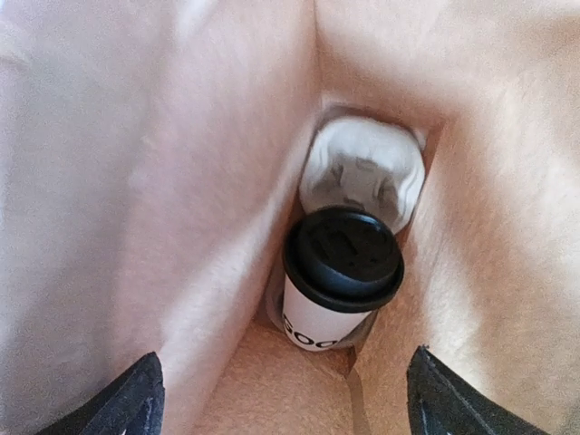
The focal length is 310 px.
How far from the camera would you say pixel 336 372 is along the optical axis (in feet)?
0.816

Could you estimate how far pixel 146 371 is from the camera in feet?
0.268

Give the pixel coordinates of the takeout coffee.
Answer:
(340, 273)

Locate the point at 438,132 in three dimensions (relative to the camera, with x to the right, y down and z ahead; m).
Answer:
(0.136, -0.072, 0.245)

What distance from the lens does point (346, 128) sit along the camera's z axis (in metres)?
0.273

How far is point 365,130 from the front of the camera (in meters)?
0.272

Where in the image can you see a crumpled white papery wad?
[362, 167]

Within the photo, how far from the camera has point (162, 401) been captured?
90 millimetres

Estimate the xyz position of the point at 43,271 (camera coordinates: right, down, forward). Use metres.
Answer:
(-0.053, 0.013, 0.055)

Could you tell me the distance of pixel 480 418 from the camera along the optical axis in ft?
0.170

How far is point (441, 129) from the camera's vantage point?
238mm

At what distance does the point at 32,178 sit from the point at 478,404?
0.112 metres

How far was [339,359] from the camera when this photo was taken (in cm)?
26.6
